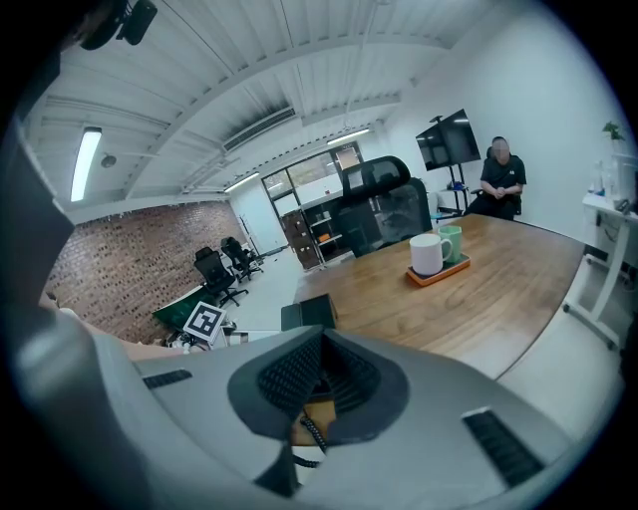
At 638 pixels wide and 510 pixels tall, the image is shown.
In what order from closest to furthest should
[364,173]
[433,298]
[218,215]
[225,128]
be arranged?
[433,298] → [364,173] → [225,128] → [218,215]

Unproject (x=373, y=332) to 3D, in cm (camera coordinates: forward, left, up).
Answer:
(28.8, -11.1, -17.0)

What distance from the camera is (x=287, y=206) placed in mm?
4328

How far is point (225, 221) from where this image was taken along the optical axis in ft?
13.648

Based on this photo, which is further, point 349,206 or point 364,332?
point 349,206

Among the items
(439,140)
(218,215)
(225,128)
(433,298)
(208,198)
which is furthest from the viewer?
(218,215)

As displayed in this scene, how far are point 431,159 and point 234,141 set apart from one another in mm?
3279

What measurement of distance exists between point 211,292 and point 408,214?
9.722 ft

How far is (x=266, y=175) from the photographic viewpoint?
4080mm

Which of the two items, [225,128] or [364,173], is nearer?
[364,173]

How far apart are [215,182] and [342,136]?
143.31 inches

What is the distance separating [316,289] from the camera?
539 millimetres

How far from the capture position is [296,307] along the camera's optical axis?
0.317m

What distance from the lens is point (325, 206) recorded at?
2.022m

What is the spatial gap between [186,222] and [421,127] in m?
5.316

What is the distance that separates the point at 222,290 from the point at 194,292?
1.653 feet

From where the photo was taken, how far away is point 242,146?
83.34 inches

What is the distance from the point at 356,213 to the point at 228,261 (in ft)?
11.799

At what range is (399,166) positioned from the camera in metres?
0.599

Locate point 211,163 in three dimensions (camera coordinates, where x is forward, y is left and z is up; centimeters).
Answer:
(241.1, 225.9, 183.4)

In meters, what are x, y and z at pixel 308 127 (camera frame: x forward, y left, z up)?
(2.637, 0.274, 2.685)

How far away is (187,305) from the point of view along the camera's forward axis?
1859mm

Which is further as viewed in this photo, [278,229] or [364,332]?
[278,229]
